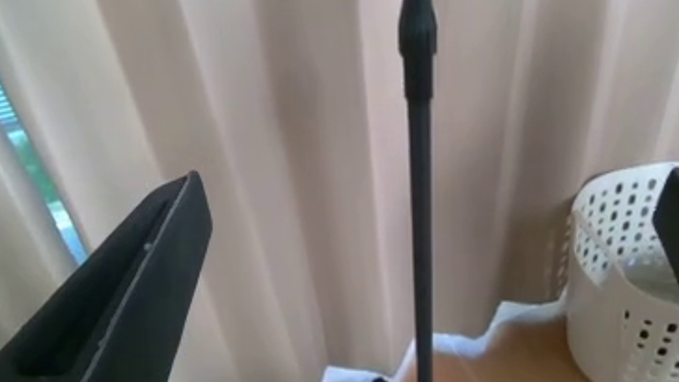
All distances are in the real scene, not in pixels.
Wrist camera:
Question: For the log: distance between point x=215, y=274 and point x=653, y=179?
Answer: Approximately 868 millimetres.

Question: Does point x=17, y=62 sit beyond the 300 millimetres mark from the camera? Write 1 for yes and 0 for no.
Answer: 1

Question: Depth ordering question: point x=653, y=179 in front of point x=554, y=68 relative to the camera? Write 1 for yes and 0 for no.
Answer: 0

